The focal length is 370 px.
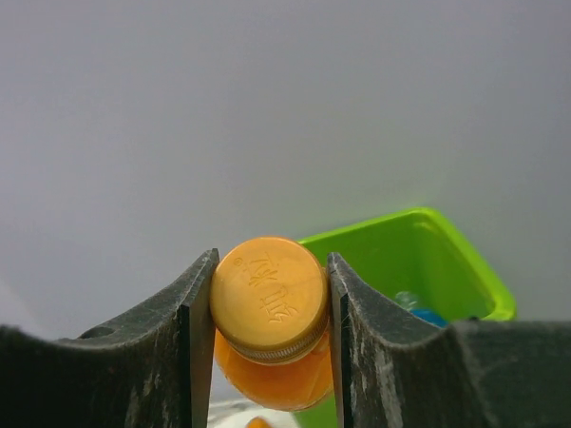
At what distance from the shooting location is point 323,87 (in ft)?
1.818

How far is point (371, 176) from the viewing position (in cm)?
60.4

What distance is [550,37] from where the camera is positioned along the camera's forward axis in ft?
1.601

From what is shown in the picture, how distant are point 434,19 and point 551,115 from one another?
223mm

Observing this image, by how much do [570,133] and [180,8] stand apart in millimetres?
596

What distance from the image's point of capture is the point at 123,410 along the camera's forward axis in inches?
2.49

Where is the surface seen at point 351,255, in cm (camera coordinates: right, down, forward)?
(11.2, 7.1, 63.5)

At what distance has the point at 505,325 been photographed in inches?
1.36

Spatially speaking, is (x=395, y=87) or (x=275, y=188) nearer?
(x=395, y=87)

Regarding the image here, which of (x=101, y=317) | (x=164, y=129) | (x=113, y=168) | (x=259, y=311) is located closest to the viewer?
(x=259, y=311)

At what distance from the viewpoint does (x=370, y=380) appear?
0.076m

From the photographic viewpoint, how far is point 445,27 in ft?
1.636

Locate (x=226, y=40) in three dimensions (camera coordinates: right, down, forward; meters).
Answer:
(-0.086, -0.252, 0.540)

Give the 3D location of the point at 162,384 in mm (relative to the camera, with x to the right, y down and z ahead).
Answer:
(-25, 35, 77)

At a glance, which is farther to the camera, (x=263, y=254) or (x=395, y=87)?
(x=395, y=87)

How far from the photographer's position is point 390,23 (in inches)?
19.89

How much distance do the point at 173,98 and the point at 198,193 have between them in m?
0.163

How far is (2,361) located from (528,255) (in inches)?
28.94

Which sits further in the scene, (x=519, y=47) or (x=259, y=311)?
(x=519, y=47)

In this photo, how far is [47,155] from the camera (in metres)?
0.656

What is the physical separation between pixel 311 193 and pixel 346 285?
0.527 metres

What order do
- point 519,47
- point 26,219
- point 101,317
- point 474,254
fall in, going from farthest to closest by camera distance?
point 101,317 → point 26,219 → point 519,47 → point 474,254

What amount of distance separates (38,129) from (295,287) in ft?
2.255
